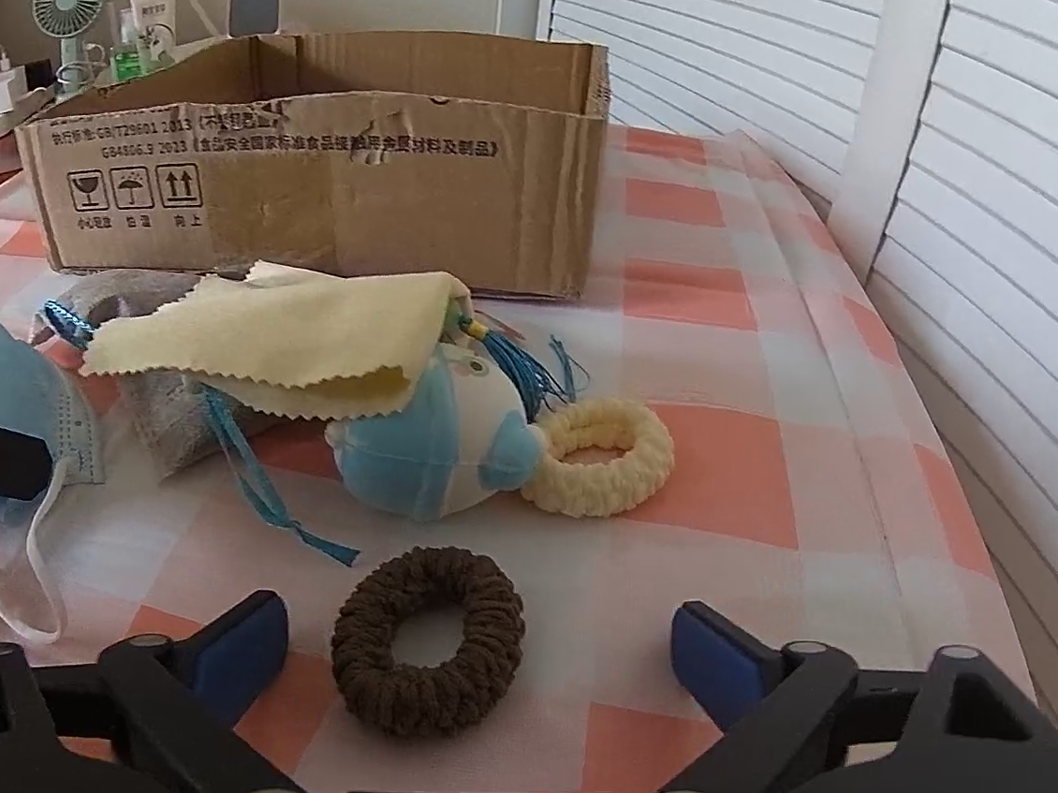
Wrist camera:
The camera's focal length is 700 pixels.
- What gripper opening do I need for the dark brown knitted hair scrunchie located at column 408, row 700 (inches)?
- 1.6in.
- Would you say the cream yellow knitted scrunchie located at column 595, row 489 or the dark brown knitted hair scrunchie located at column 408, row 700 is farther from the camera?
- The cream yellow knitted scrunchie.
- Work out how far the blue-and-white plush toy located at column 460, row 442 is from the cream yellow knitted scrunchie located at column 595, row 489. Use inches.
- 1.6in.
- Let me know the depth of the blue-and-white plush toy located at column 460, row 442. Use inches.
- 6.2in.
